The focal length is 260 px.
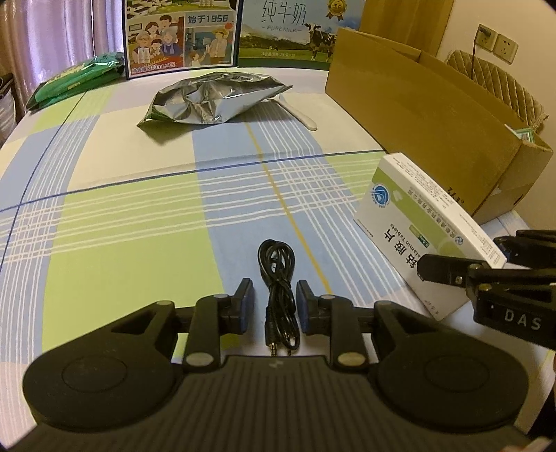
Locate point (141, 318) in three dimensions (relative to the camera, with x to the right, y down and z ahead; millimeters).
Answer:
(-50, 36, 83)

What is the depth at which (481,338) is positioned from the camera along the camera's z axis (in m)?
0.156

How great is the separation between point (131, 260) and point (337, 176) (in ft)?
0.693

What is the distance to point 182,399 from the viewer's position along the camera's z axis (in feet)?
0.146

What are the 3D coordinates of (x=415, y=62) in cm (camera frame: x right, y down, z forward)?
(15.6, -18.0, 21.9)

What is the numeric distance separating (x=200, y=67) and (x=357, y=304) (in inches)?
19.37

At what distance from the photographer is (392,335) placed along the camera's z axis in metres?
0.069

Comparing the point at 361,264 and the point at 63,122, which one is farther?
the point at 63,122

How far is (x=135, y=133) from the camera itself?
274 millimetres

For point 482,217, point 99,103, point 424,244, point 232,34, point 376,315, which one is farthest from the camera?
point 232,34

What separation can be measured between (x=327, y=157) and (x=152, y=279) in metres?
0.219

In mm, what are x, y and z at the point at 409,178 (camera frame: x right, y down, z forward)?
(93, -31, 162)

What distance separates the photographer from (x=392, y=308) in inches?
3.45

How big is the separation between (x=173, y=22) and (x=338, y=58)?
0.301 metres

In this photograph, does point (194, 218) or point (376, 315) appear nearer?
point (376, 315)

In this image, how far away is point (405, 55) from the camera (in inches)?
14.89

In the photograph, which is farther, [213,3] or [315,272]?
[213,3]

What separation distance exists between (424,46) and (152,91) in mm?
908

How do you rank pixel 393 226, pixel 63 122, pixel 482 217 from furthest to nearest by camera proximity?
1. pixel 63 122
2. pixel 482 217
3. pixel 393 226

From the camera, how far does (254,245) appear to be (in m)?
0.196

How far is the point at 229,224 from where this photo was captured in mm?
206

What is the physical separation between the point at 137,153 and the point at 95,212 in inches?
3.48

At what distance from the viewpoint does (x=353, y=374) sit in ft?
0.180
